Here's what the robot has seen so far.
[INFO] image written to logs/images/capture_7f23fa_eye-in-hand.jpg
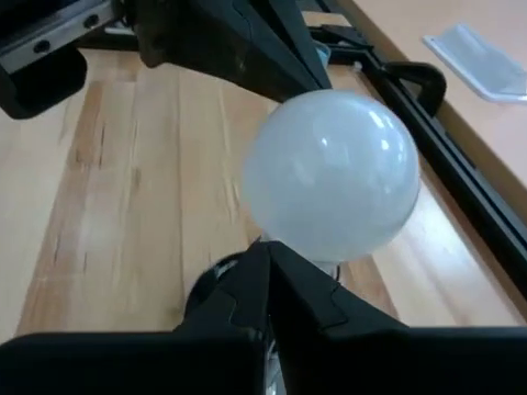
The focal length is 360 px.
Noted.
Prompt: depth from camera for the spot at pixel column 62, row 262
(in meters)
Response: about 0.218 m

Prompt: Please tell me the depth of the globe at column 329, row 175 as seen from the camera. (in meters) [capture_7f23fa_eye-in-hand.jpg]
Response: about 0.115 m

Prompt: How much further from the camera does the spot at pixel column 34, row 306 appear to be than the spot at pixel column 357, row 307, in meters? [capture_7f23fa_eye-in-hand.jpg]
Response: about 0.129 m

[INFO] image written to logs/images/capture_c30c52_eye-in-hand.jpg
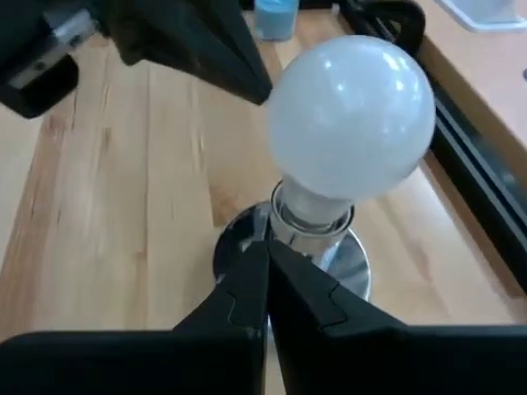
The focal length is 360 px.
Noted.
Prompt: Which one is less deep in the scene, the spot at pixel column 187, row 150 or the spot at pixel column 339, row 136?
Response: the spot at pixel column 339, row 136

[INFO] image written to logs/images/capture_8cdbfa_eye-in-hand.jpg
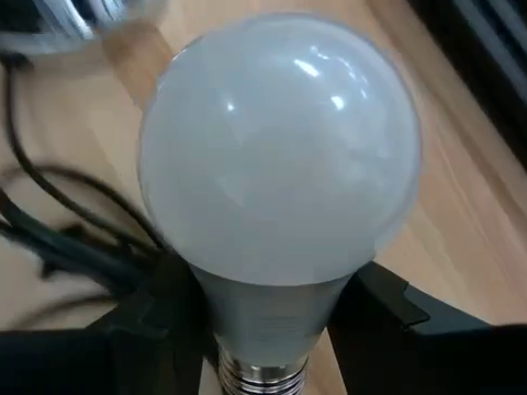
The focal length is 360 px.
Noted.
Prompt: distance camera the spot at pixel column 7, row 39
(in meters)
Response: about 0.129 m

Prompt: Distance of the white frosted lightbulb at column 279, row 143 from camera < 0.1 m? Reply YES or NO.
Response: YES

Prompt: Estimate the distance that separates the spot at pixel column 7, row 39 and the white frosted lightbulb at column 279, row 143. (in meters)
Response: about 0.133 m

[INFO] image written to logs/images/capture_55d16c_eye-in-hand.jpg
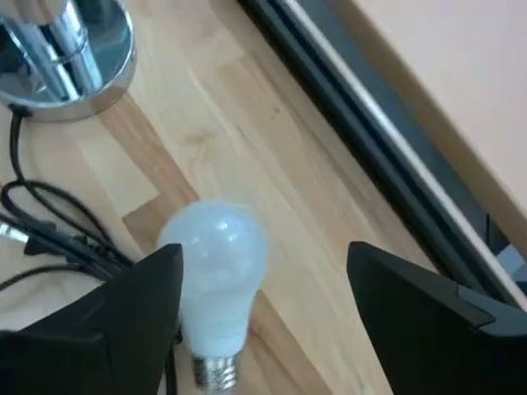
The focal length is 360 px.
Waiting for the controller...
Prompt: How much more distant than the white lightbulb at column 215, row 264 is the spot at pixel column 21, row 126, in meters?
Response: about 0.047 m

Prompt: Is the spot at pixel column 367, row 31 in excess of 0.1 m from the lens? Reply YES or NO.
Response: YES

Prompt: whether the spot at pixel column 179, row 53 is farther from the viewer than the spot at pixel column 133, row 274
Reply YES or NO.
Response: YES

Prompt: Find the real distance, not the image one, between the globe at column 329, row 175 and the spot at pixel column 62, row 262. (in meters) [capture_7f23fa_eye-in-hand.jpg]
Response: about 0.187 m

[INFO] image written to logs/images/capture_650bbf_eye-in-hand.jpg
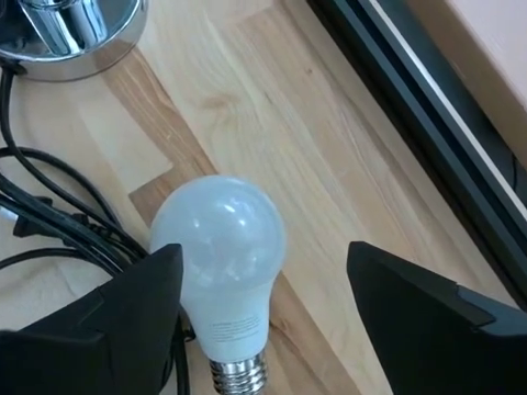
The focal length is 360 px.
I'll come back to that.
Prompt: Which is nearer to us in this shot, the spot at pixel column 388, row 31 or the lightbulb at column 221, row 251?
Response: the lightbulb at column 221, row 251

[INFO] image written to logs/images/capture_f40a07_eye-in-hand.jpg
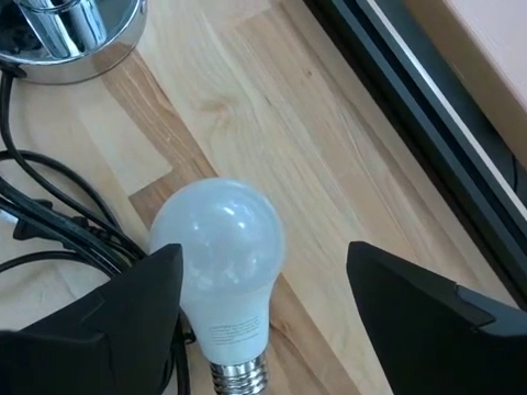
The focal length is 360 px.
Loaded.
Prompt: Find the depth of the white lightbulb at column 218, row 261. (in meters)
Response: about 0.134 m

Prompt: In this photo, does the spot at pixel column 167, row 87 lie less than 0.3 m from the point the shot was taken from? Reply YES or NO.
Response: YES

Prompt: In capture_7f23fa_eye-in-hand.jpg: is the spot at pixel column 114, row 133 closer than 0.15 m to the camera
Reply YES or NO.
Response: NO

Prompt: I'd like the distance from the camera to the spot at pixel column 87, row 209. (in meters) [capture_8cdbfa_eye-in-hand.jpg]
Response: about 0.138 m

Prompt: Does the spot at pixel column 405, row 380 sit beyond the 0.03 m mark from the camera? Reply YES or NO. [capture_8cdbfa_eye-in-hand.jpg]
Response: YES

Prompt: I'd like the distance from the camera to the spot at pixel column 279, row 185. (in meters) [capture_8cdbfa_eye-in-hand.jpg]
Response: about 0.058 m

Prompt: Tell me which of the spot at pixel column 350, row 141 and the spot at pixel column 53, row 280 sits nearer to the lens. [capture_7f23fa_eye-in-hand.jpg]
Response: the spot at pixel column 350, row 141

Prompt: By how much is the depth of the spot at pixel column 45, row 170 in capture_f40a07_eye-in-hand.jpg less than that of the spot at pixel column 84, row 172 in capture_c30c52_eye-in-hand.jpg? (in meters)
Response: 0.095 m

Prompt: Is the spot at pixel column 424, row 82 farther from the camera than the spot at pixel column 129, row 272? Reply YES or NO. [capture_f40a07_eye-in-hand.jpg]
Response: YES

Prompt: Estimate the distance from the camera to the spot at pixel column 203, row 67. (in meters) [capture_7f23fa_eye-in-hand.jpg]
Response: about 0.152 m

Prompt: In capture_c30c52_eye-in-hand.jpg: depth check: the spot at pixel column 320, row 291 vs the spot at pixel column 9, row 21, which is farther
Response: the spot at pixel column 9, row 21

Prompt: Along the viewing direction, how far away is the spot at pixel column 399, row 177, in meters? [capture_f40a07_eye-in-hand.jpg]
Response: about 0.208 m

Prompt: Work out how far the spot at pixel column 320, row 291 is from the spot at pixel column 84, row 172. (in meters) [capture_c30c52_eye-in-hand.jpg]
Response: about 0.248 m

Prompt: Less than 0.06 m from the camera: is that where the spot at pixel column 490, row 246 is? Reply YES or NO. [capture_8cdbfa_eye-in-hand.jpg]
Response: NO

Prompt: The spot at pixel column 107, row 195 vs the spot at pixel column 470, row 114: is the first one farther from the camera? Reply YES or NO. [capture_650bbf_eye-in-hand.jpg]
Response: NO

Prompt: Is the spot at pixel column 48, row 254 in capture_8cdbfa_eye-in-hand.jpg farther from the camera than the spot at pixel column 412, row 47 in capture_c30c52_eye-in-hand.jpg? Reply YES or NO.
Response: NO

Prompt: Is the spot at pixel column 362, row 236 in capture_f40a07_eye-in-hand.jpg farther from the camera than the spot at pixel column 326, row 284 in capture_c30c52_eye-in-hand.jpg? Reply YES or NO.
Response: YES

